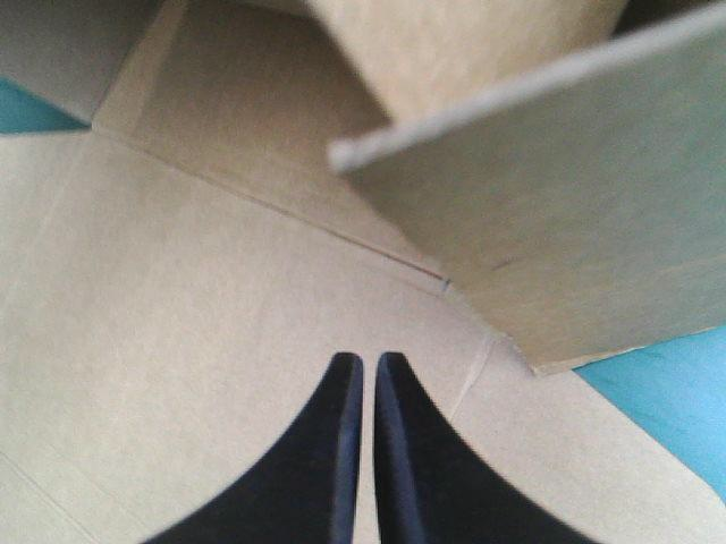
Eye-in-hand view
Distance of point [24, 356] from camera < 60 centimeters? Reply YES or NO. YES
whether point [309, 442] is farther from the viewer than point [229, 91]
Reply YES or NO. NO
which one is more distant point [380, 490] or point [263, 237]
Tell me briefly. Farther: point [263, 237]
